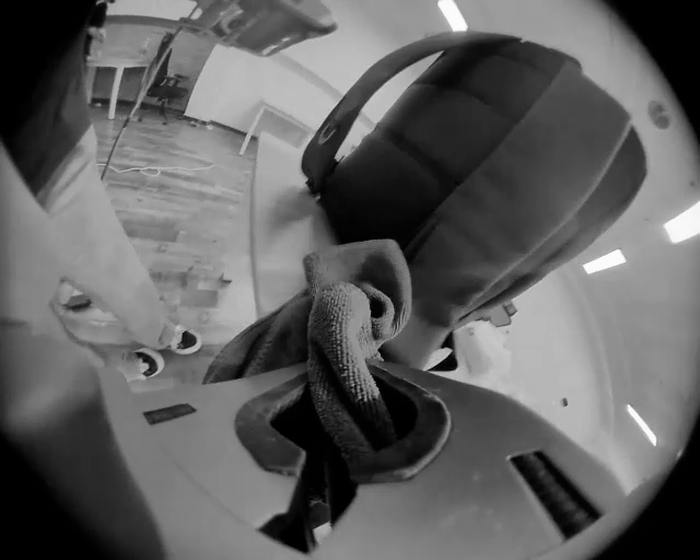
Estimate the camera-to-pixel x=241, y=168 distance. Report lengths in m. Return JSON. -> {"estimate_m": 1.50}
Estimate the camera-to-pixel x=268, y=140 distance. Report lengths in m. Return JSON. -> {"estimate_m": 0.36}
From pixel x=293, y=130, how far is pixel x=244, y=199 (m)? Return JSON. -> {"estimate_m": 2.19}
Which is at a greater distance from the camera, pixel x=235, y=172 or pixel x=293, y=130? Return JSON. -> {"estimate": "pixel x=293, y=130"}
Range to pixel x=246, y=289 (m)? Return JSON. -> {"estimate_m": 0.86}
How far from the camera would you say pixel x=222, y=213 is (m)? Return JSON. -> {"estimate_m": 1.02}
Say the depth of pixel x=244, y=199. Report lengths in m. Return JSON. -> {"estimate_m": 1.26}
